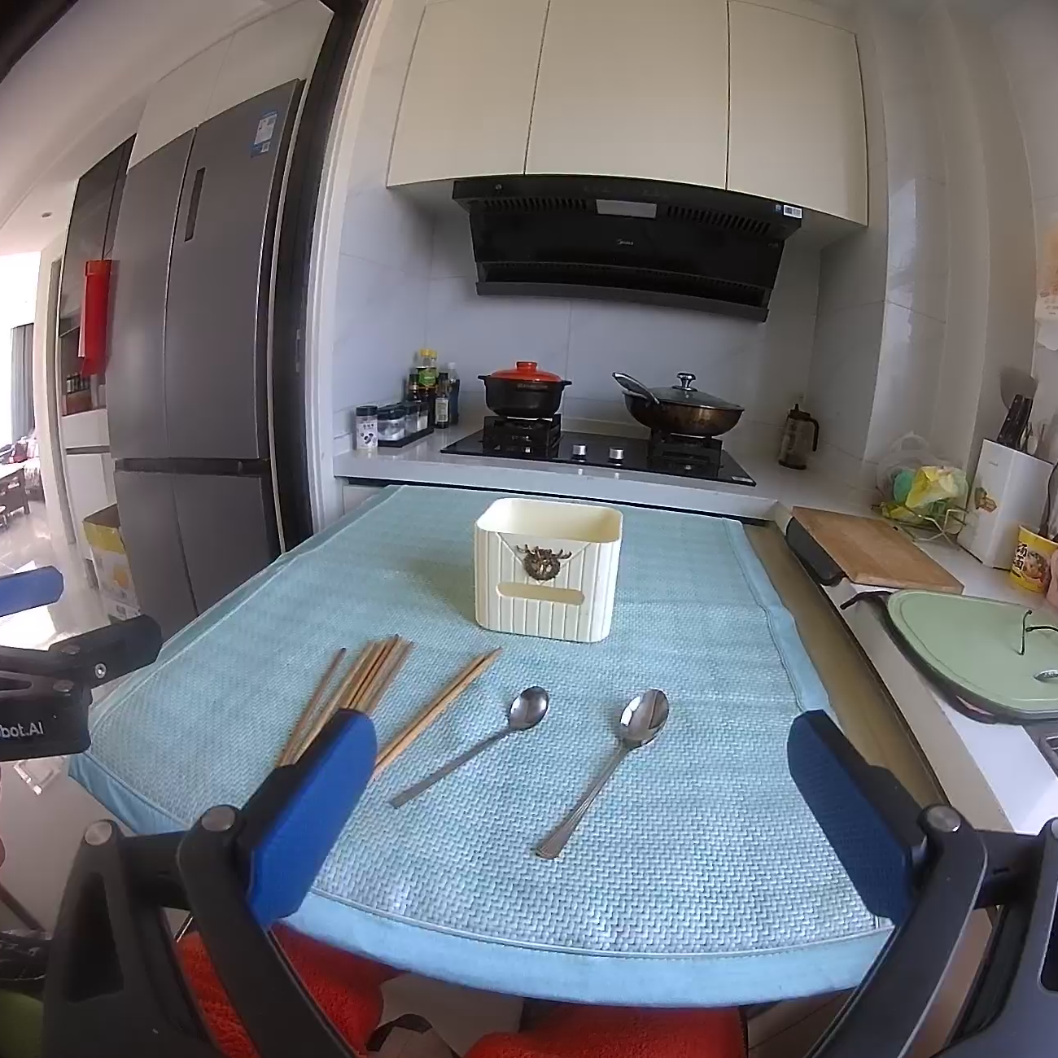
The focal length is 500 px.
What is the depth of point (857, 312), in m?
1.03
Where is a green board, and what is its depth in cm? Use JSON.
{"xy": [964, 637], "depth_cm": 47.5}
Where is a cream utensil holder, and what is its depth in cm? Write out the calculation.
Pixel: (544, 560)
Opposite edges: (475, 562), (616, 576)
Size in the image = sqrt((616 - 475)**2 + (576 - 562)**2) = 142 px
Physical size ~ 15.7 cm
Distance = focal length * physical size / size in the image = 500 * 15.7 / 142 = 55.3 cm
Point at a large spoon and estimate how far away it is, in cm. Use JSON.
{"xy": [644, 714], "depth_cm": 43.5}
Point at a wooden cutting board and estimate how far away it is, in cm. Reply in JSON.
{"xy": [870, 548], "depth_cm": 71.8}
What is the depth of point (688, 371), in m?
1.46
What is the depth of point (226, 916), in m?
0.04
